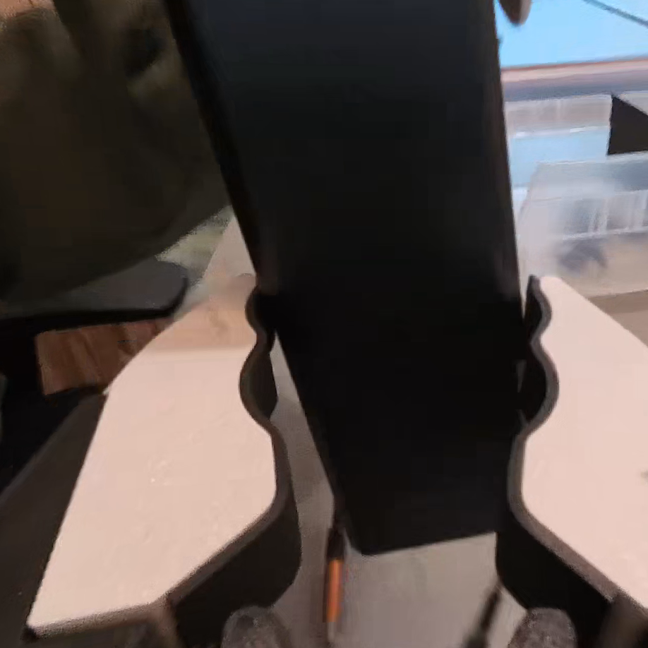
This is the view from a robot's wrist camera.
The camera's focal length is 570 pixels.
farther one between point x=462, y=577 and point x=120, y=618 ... point x=462, y=577
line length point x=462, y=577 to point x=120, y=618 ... 19.2 centimetres
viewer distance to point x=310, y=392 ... 12.0 centimetres
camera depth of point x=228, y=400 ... 9.2 centimetres
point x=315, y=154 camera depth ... 9.7 centimetres
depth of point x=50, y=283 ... 36.7 centimetres
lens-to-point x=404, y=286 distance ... 10.6 centimetres
